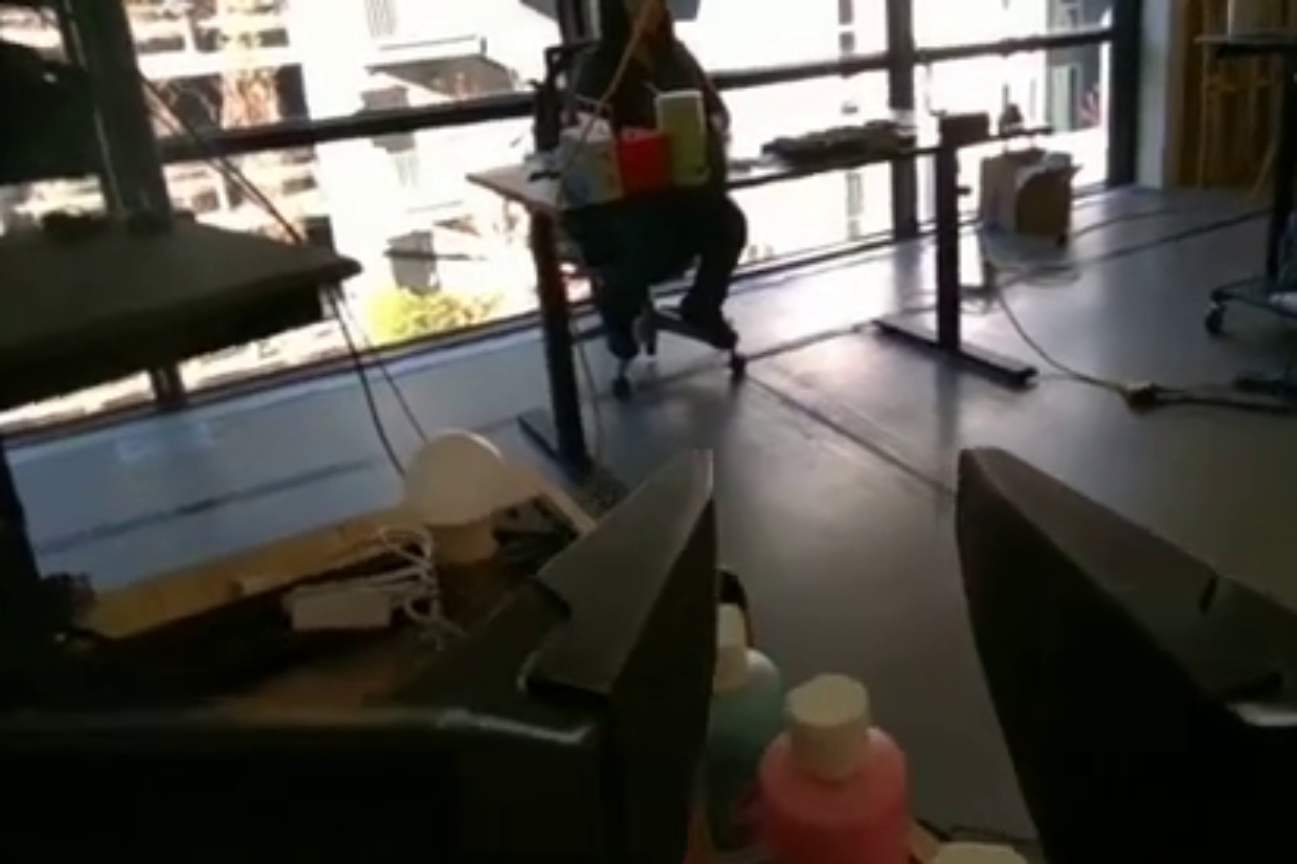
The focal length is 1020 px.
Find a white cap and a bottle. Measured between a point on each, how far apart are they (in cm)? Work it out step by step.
White cap: pixel (833, 702), depth ≈ 32.9 cm
Bottle: pixel (833, 771), depth ≈ 32.3 cm
Difference in the image plane ≈ 2.0 cm
Depth difference = 32.9 - 32.3 = 0.6 cm
Total distance = √(difference in the image plane² + depth difference²) = √(2.0² + 0.6²) = 2.1 cm
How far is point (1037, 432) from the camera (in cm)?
289.4
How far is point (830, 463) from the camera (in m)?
2.784
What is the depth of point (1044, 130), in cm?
489.1
